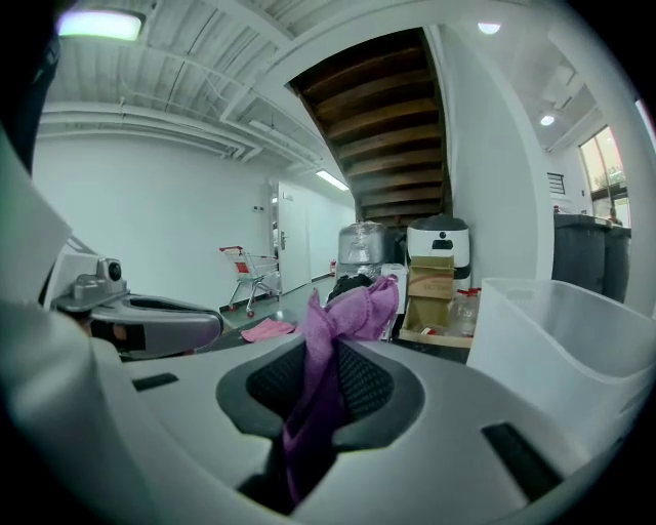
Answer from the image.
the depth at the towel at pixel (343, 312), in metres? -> 0.10 m.
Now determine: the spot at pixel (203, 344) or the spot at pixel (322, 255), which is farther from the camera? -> The spot at pixel (322, 255).
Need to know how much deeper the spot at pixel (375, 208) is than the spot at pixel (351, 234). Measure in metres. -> 0.81 m.
